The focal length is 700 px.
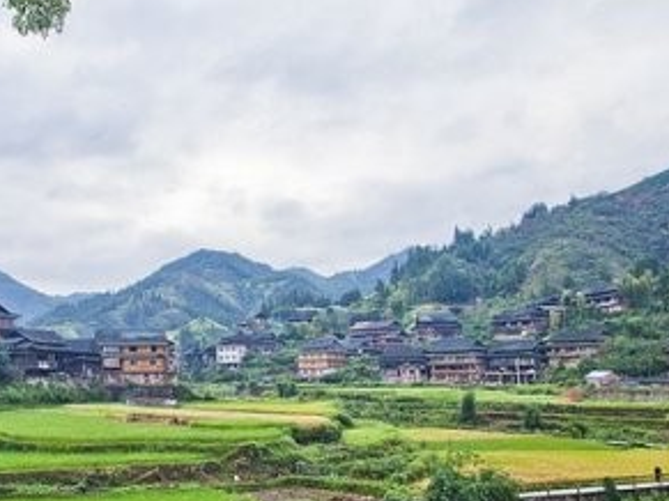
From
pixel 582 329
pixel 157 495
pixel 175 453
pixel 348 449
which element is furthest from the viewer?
pixel 582 329

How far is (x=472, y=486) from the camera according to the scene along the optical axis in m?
22.3

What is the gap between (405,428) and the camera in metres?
43.9

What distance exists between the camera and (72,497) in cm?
2160

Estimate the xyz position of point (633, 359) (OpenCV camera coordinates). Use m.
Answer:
(22.71, 8.86, 62.51)

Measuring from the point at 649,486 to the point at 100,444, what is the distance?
65.6 feet

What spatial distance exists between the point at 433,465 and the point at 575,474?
16.4 feet

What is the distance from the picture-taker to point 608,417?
47.0 m

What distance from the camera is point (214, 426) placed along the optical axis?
35.3 m

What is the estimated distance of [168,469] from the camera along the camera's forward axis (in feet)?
85.6

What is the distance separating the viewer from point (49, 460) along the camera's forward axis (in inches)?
966

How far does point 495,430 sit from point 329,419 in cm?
992

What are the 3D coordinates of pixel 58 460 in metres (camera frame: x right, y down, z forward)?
(-10.36, 7.97, 24.73)

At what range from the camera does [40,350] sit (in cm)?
5001

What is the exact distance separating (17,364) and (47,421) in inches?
645

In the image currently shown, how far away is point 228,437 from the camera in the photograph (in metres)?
32.0

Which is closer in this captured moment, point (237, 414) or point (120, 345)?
point (237, 414)

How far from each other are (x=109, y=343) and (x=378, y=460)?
34887 millimetres

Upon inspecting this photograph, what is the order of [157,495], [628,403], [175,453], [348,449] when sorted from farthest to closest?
[628,403] → [348,449] → [175,453] → [157,495]

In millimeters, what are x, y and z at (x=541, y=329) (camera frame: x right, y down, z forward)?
(21965, 9096, 85871)

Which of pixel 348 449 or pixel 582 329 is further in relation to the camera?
pixel 582 329

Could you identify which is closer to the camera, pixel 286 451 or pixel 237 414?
pixel 286 451

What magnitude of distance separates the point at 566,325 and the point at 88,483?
2604 inches
